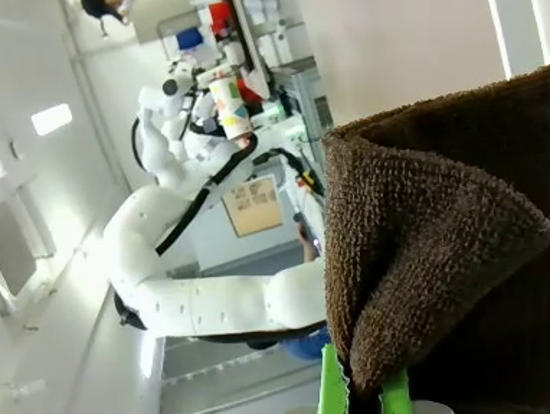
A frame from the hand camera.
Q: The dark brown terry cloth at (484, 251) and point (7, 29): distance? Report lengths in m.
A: 4.39 m
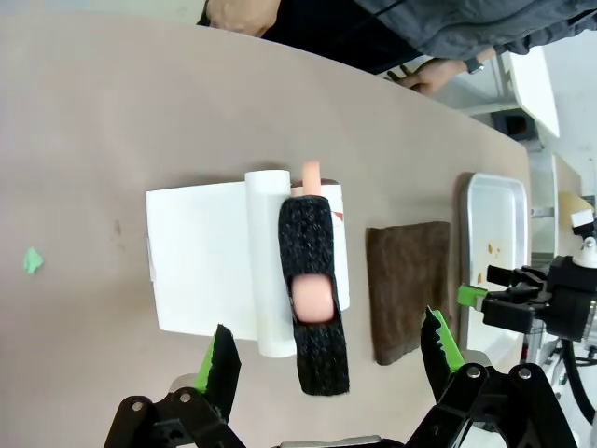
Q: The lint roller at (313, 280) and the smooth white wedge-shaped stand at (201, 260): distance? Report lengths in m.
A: 0.12 m
